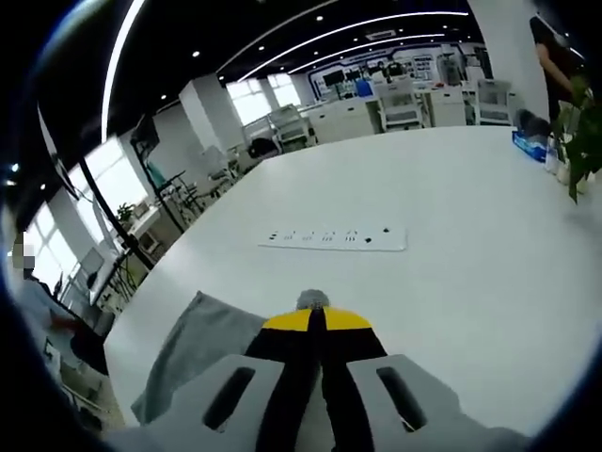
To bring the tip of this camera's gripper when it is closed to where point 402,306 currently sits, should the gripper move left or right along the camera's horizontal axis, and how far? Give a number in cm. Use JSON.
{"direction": "right", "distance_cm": 9.6}

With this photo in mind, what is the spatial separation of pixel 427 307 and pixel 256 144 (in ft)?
8.501

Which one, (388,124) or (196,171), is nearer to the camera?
(388,124)

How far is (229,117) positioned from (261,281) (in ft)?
14.922

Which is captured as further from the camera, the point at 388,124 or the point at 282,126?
the point at 282,126

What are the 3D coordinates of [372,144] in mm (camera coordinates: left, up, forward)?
(-219, 269, 660)

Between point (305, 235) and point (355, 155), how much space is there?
37.4cm

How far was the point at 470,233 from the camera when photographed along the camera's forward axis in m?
0.230

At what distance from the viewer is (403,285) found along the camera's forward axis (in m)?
0.222

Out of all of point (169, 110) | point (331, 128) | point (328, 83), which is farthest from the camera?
point (328, 83)

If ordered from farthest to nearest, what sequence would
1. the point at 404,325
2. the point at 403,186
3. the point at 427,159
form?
the point at 427,159 → the point at 403,186 → the point at 404,325

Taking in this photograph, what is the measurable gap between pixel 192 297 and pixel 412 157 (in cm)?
64.1

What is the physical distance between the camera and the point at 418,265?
0.774 feet

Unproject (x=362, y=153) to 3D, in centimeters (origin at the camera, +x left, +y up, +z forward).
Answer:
(-17.0, 21.8, 61.9)

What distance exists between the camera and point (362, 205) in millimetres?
390

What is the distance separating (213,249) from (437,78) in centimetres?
342.8

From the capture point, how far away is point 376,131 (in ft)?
7.452

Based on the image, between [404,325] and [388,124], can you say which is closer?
[404,325]

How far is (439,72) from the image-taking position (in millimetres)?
1843

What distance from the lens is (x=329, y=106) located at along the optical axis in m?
2.306

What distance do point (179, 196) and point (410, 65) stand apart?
627.5 centimetres

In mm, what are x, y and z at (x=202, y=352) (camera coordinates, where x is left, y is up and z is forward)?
(173, -212, 228)

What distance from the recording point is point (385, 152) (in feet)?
1.859

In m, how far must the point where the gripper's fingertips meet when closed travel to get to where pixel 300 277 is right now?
0.178

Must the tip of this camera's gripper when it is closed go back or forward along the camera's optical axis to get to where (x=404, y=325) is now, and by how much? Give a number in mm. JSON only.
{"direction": "forward", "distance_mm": 54}

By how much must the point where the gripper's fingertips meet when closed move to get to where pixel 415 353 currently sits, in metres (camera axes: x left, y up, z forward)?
(-0.096, -0.084, 0.022)

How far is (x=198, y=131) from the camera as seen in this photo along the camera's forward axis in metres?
3.599
